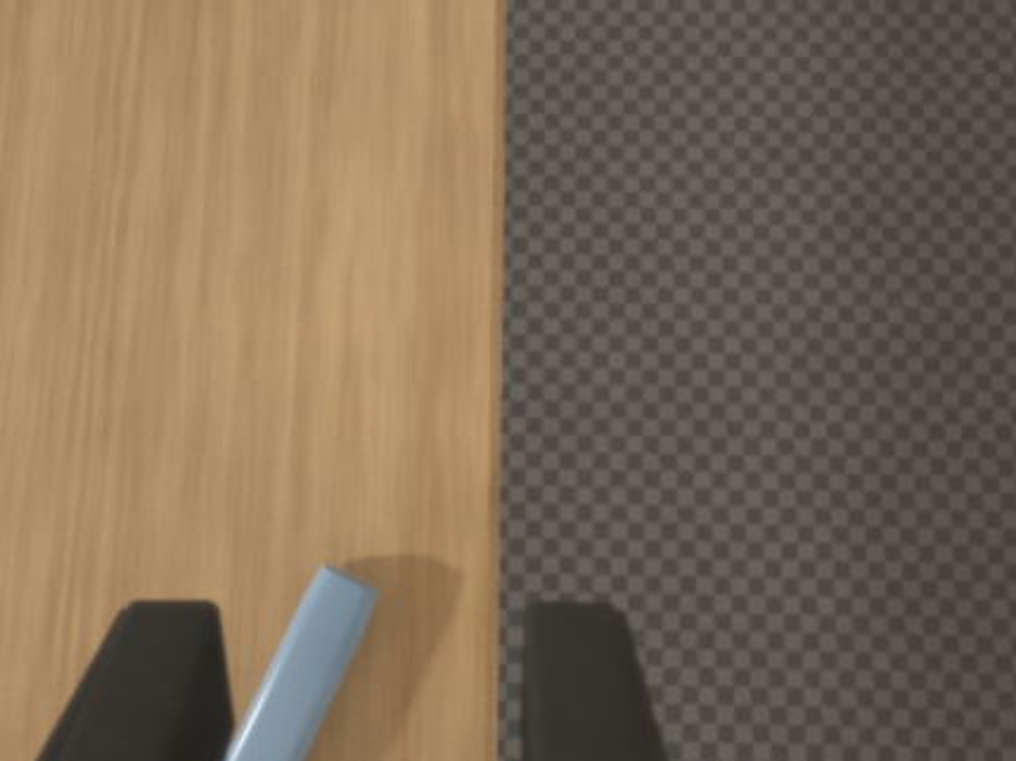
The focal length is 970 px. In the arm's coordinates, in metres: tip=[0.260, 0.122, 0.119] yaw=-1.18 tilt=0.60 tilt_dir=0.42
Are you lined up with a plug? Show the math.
Plug: pixel (294, 695)
Spot straight below the gripper: (423, 570)
Offset right in the image ≈ -0.019 m
Offset up in the image ≈ -0.018 m
Image right, in the arm's axes = (cos(yaw), sin(yaw)) = (cos(-1.18), sin(-1.18)) = (0.381, -0.925)
Image up, in the arm's axes = (-sin(yaw), cos(yaw)) = (0.925, 0.381)
Move = offset right × image right + offset up × image up = -0.019 × (0.381, -0.925) + (-0.018) × (0.925, 0.381) = (-0.024, 0.011) m
Goal = tip + move = (0.260, 0.122) + (-0.024, 0.011) = (0.236, 0.133) m
Distance to move = √((-0.024)² + 0.011²) = 0.026 m
Lined up (within 0.02 m)? 0.026 ≥ 0.02, so no
